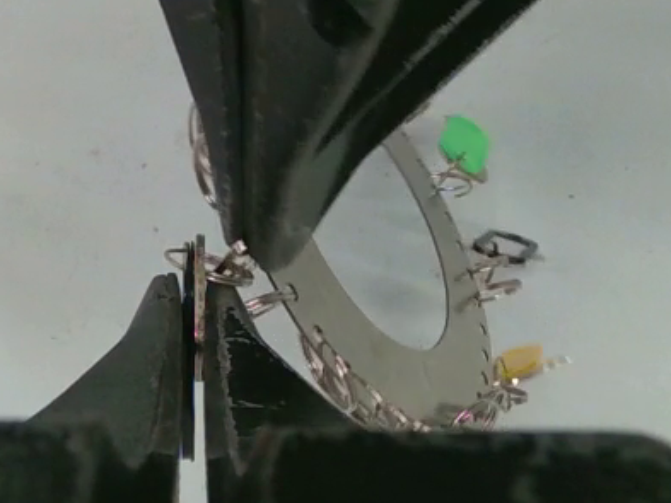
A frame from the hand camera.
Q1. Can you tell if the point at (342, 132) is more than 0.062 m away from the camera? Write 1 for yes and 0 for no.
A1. 1

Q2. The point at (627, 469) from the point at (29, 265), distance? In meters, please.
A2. 0.559 m.

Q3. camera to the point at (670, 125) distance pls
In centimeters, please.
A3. 34.5 cm.

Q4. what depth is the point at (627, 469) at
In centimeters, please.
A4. 3.7 cm.

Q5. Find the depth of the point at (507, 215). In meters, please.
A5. 0.373 m.

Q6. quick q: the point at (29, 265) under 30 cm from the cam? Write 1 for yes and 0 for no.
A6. 0

